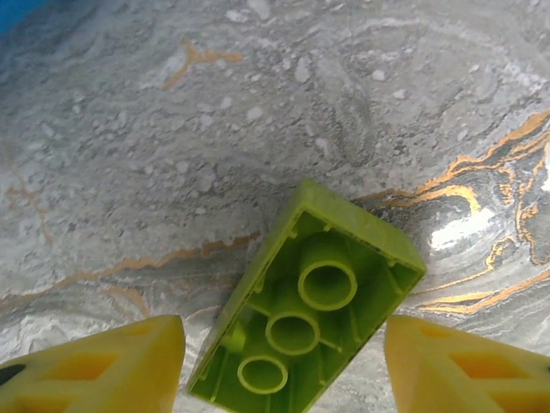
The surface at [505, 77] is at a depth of 3.1 inches.
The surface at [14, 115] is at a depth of 3.6 inches.
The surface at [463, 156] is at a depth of 3.4 inches.
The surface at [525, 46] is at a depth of 3.0 inches.
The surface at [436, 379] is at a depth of 2.5 inches.
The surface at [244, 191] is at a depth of 3.7 inches.
